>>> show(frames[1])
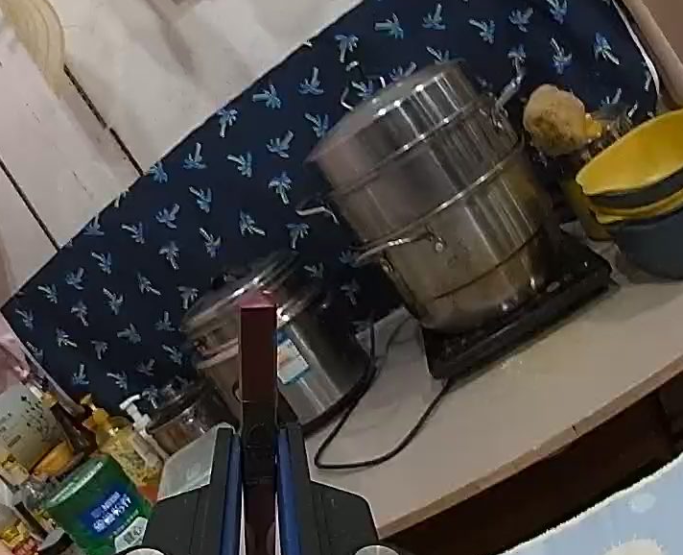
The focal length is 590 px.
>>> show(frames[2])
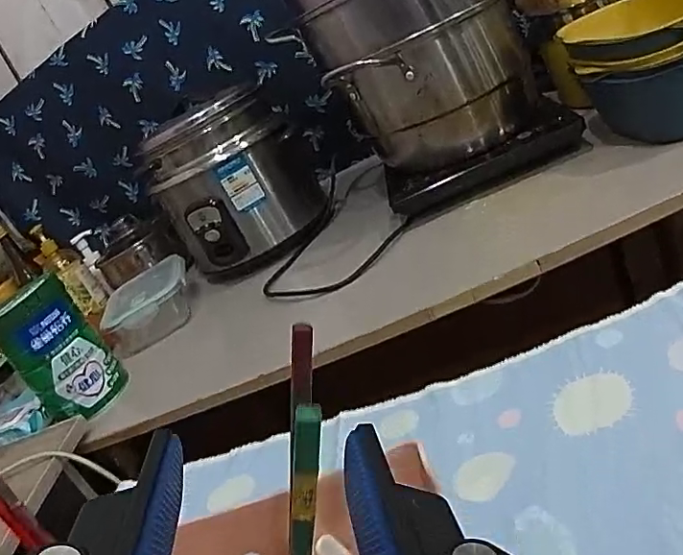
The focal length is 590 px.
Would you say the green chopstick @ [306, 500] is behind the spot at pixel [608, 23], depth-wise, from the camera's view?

No

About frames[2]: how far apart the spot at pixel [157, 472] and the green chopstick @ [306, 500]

74 millimetres

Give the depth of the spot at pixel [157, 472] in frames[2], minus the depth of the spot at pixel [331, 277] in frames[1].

-1068 millimetres

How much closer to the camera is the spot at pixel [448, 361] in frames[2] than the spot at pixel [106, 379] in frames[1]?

626 millimetres

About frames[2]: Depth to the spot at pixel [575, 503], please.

325 millimetres

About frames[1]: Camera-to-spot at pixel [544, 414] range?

607 millimetres

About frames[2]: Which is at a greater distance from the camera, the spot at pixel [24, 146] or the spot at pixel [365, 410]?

The spot at pixel [24, 146]

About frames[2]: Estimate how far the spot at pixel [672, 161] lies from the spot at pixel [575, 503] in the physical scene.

432 millimetres

